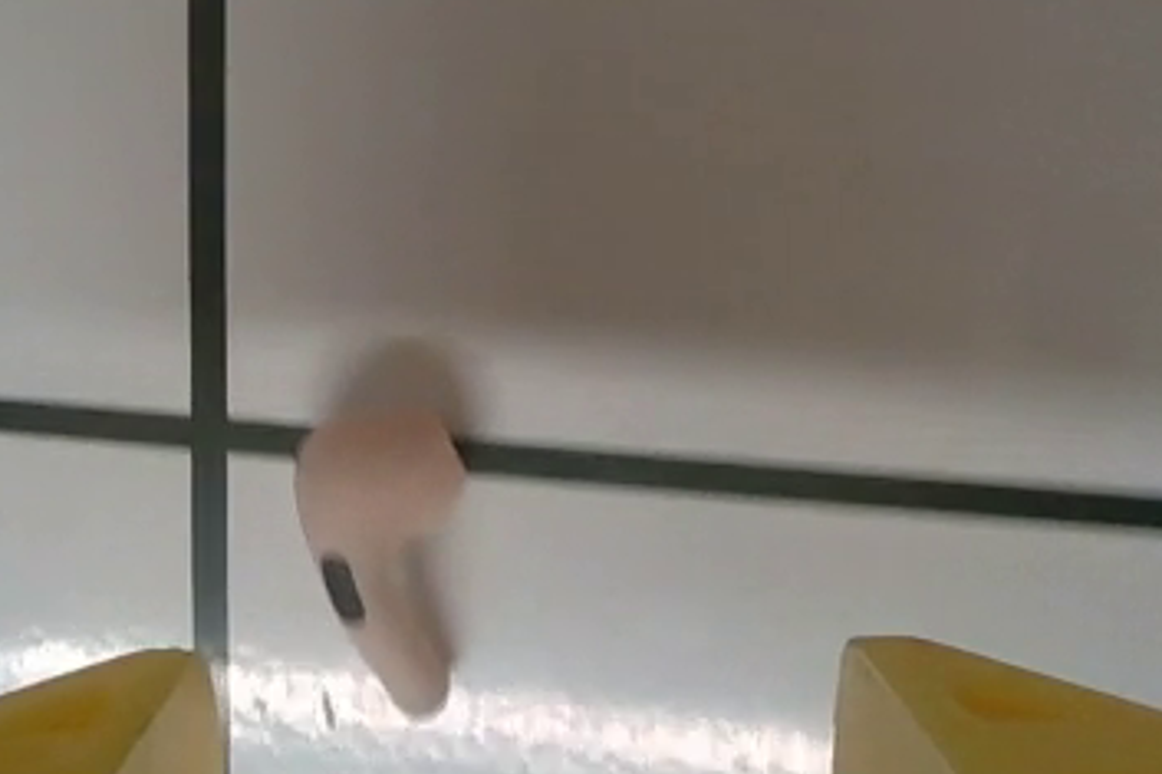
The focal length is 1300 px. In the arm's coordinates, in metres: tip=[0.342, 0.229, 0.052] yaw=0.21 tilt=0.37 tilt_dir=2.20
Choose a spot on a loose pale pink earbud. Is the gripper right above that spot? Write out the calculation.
Loose pale pink earbud: pixel (380, 525)
Spot straight below the gripper: (581, 525)
Gap right in the image ≈ -0.019 m
Gap up in the image ≈ 0.003 m
Image right, in the arm's axes = (cos(yaw), sin(yaw)) = (cos(0.21), sin(0.21)) = (0.978, 0.208)
Image up, in the arm's axes = (-sin(yaw), cos(yaw)) = (-0.208, 0.978)
Move = gap right * image right + gap up * image up = -0.019 * (0.978, 0.208) + 0.003 * (-0.208, 0.978) = (-0.019, -0.001) m
New position = tip + move = (0.342, 0.229) + (-0.019, -0.001) = (0.323, 0.228) m
Length of the move = sqrt((-0.019)^2 + (-0.001)^2) = 0.019 m
Lined up (within 0.02 m)? 0.019 < 0.02, so yes
